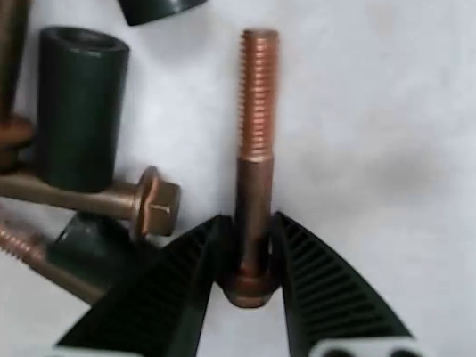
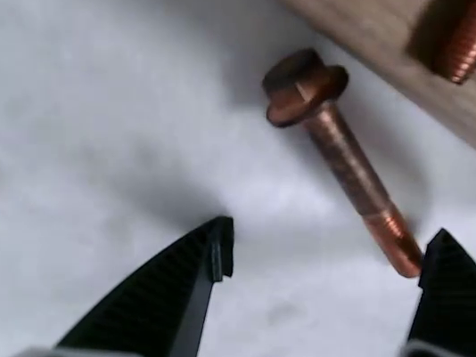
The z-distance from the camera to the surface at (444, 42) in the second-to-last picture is 3.9 inches.
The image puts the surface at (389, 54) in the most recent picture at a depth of 4.1 inches.
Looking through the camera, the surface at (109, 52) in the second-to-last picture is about 3.8 inches away.
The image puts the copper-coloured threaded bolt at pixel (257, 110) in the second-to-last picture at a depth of 4.2 inches.
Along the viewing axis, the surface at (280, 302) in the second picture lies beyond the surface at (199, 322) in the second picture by 1.0 inches.
